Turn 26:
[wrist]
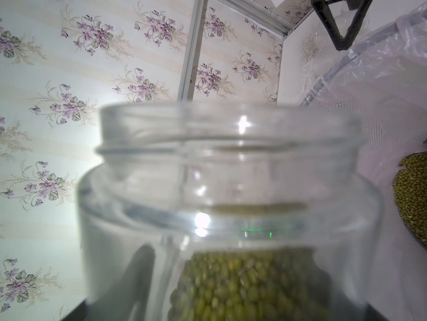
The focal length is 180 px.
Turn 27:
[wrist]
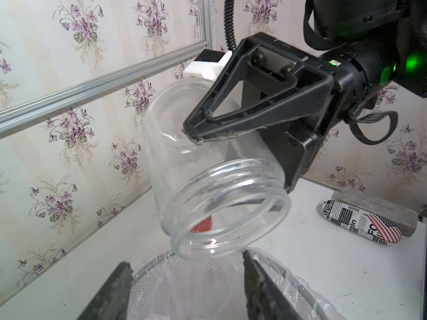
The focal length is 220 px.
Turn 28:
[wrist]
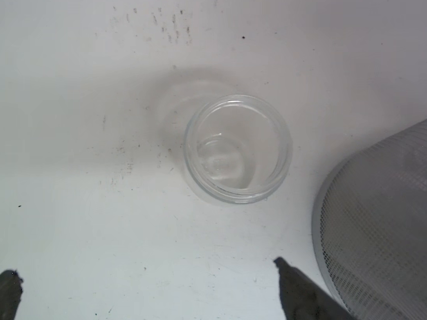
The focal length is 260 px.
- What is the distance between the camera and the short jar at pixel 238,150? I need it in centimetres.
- 31.5 cm
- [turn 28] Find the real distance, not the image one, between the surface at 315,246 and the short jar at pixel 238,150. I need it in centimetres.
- 11.5 cm
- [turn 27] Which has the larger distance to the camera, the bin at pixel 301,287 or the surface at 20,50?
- The surface at 20,50
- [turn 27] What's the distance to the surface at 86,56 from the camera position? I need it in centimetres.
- 51.6 cm
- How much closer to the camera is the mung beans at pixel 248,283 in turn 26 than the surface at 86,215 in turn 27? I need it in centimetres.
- 45.5 cm
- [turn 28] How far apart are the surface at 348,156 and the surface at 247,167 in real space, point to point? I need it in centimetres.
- 10.7 cm
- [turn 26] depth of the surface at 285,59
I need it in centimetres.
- 73.2 cm
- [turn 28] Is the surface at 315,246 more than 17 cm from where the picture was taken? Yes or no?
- Yes
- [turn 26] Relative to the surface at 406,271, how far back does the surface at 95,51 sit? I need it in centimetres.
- 39.9 cm
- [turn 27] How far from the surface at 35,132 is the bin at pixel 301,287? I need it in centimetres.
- 59.7 cm
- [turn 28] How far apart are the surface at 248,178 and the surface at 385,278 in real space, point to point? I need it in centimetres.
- 13.3 cm
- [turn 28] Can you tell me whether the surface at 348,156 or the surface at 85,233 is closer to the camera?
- The surface at 85,233
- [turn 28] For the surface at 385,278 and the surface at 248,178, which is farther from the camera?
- The surface at 248,178
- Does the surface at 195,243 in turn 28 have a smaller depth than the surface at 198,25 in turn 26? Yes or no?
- Yes
